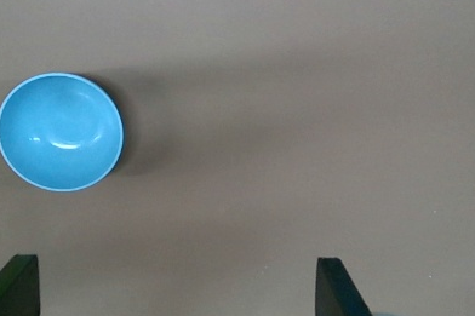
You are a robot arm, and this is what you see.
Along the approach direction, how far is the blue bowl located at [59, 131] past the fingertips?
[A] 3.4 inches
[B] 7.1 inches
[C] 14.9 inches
[C]

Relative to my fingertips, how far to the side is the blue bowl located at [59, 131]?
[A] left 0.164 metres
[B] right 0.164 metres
[A]

